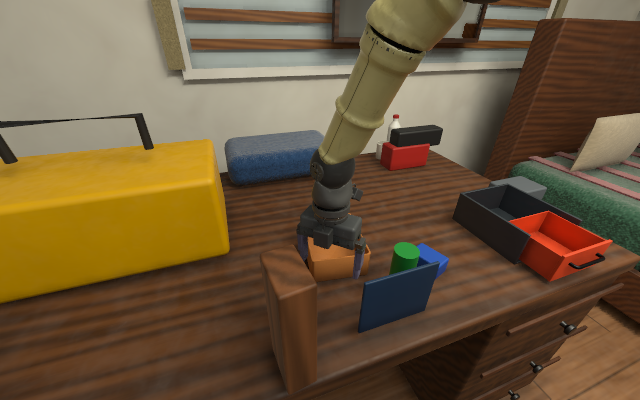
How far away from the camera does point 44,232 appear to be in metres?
0.606

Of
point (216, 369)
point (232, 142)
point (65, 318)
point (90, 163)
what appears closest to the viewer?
point (216, 369)

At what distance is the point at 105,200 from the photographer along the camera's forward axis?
61.7cm

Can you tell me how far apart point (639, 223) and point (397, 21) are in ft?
6.309

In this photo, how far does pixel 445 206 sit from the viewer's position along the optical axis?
1.061 meters

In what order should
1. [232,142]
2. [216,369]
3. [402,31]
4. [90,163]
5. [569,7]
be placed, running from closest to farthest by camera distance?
[402,31] → [216,369] → [90,163] → [232,142] → [569,7]

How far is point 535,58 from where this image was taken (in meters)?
1.643

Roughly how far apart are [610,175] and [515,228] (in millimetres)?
1651

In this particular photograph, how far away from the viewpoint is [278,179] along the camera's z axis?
1217 mm

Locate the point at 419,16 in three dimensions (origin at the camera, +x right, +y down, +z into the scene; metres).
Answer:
(0.093, -0.171, 0.250)

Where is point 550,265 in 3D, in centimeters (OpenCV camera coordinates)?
(61.0, 17.3, 71.2)

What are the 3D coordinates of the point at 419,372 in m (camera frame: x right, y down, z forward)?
(0.414, 0.718, 1.120)

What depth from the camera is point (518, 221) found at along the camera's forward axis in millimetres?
830

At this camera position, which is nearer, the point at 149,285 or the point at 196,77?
the point at 149,285

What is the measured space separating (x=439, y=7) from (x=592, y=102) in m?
2.512

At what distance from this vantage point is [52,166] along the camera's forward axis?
735mm

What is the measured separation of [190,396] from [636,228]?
6.767 feet

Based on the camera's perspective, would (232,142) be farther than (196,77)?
No

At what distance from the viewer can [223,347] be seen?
0.573 metres

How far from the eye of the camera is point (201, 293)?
0.693 metres

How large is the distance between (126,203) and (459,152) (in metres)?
2.527

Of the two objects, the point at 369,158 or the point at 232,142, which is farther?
the point at 369,158

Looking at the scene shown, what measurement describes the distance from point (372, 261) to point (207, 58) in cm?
135.2
